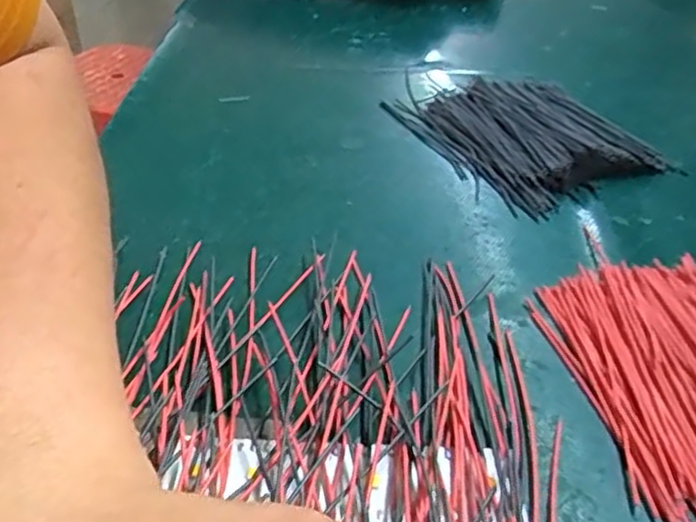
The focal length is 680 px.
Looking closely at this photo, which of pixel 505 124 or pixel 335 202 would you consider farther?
pixel 505 124

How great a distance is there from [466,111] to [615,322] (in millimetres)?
210

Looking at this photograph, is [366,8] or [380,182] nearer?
[380,182]

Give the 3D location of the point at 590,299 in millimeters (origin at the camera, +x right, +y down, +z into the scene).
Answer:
(106, 17, 300)

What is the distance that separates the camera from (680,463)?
0.756ft

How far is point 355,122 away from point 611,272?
21.5cm

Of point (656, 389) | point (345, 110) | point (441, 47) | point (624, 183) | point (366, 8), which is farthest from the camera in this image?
point (366, 8)

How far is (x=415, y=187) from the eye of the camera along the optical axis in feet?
1.292

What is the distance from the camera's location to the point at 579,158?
393 mm

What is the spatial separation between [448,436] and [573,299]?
9.9cm

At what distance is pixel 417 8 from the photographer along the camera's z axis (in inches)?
28.08

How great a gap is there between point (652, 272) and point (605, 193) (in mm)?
95

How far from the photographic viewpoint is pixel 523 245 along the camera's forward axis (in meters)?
0.347

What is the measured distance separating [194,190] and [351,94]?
0.175 meters

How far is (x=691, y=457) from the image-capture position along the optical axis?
9.11 inches

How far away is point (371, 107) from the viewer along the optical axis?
19.19 inches

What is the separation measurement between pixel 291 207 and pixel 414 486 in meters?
0.185

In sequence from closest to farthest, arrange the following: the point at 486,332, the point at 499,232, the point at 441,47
the point at 486,332
the point at 499,232
the point at 441,47

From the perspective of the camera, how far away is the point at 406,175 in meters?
0.405

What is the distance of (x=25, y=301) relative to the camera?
17.9 cm

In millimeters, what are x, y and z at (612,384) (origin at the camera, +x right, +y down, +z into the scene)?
(101, 47, 262)

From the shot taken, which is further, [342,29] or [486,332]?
[342,29]

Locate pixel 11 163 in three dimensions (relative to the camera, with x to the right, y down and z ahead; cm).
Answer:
(-10.7, -3.1, 21.7)
